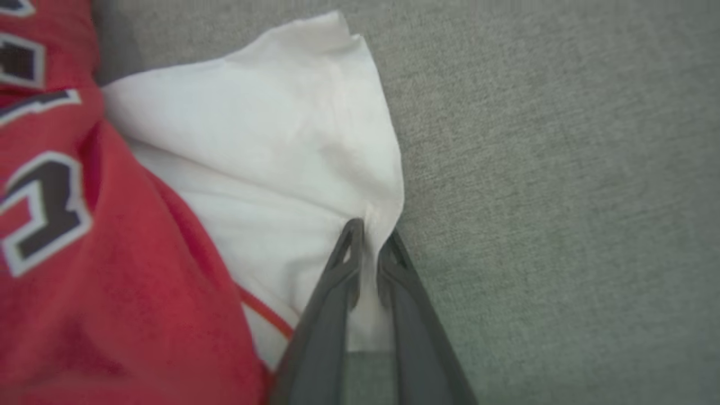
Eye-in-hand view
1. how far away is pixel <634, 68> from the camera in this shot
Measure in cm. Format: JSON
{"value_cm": 8.8}
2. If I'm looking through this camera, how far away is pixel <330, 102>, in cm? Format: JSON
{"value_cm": 9.8}
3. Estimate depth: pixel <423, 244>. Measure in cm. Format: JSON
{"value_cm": 9.2}
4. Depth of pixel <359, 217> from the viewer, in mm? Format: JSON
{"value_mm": 95}
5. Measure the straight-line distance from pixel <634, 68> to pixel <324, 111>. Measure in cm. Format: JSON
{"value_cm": 10.6}
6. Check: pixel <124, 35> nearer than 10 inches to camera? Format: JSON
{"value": true}
